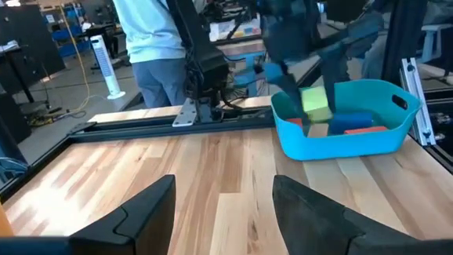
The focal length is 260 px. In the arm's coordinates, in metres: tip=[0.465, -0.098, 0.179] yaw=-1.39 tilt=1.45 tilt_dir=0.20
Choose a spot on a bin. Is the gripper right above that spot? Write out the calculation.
Bin: pixel (343, 141)
Spot straight below the gripper: below the image
Gap right in the image ≈ 0.178 m
Gap up in the image ≈ 0.252 m
Image right, in the arm's axes = (cos(yaw), sin(yaw)) = (cos(-1.39), sin(-1.39)) = (0.180, -0.984)
Image up, in the arm's axes = (-sin(yaw), cos(yaw)) = (0.984, 0.180)
Move = gap right × image right + gap up × image up = 0.178 × (0.180, -0.984) + 0.252 × (0.984, 0.180) = (0.280, -0.130) m
Target = tip + move = (0.465, -0.098) + (0.280, -0.130) = (0.745, -0.228) m
Distance to move = √(0.280² + (-0.130)²) = 0.309 m
Lined up (within 0.02 m)? 0.309 ≥ 0.02, so no
